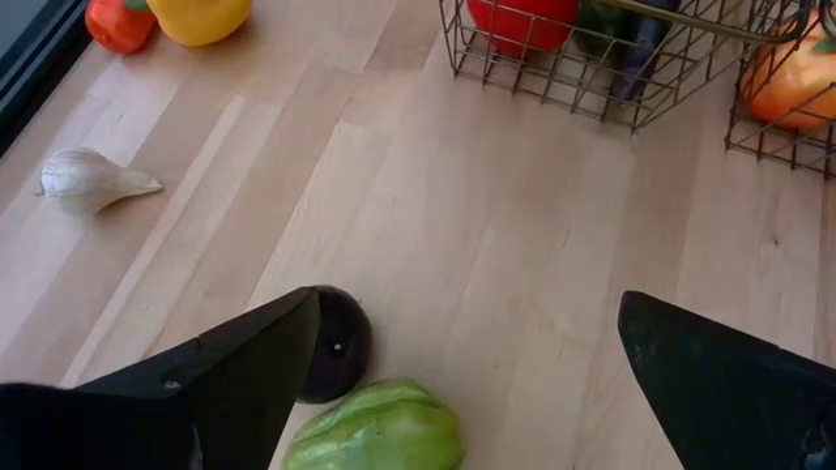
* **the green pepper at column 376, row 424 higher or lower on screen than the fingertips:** lower
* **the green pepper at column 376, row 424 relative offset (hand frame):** left 3.4 cm, down 11.0 cm, forward 7.6 cm
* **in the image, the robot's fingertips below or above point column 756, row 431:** above
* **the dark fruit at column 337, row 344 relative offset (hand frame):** left 5.8 cm, down 8.1 cm, forward 10.6 cm
